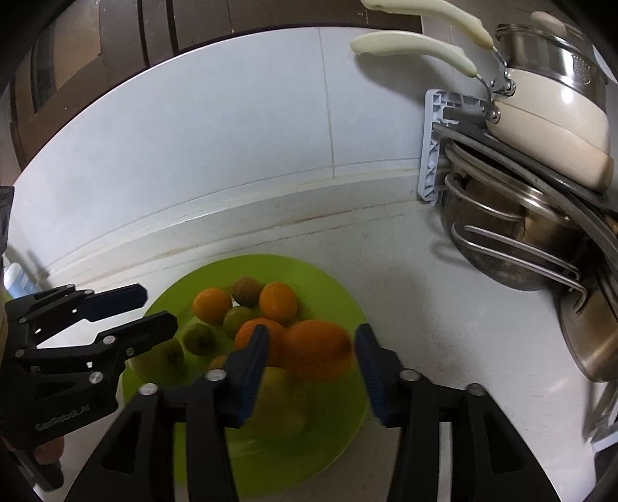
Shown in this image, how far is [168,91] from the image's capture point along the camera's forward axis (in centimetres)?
17.3

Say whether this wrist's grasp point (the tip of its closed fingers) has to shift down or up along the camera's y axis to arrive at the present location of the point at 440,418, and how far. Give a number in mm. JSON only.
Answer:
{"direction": "down", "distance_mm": 18}

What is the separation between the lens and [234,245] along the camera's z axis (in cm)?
29.7

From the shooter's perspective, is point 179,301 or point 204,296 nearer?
point 204,296

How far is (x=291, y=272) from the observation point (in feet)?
0.738

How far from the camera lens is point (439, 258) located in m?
0.241

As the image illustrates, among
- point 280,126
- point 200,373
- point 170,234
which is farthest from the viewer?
point 170,234

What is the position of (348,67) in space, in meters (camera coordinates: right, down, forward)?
(0.040, -0.225, 0.200)

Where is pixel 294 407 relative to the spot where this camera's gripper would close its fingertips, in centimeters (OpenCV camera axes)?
(-1.1, 4.0, -1.7)

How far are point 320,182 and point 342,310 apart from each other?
0.177 metres

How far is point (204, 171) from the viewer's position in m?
0.254

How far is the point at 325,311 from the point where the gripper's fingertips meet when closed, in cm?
6.5

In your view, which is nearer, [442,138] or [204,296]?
[204,296]

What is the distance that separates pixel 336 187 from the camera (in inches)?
11.57

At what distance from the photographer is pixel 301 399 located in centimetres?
11.8

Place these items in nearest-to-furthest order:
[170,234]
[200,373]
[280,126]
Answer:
1. [200,373]
2. [280,126]
3. [170,234]

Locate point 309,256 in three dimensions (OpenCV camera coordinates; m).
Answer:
(-0.004, -0.009, 0.266)

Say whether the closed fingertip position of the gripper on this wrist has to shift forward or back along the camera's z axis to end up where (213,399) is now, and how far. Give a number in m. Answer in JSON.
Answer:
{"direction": "back", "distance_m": 0.066}

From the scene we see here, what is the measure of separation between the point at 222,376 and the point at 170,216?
277 mm

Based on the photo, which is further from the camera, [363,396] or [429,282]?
[429,282]

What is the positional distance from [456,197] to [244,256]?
0.237 m

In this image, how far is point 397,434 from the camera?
0.127m

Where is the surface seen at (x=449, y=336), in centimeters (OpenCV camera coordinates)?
(11.7, 6.2, 17.5)

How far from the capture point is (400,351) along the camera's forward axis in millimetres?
174

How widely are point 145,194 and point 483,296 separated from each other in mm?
417

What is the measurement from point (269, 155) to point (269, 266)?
13.7 centimetres

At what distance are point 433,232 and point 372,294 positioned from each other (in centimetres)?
13.1
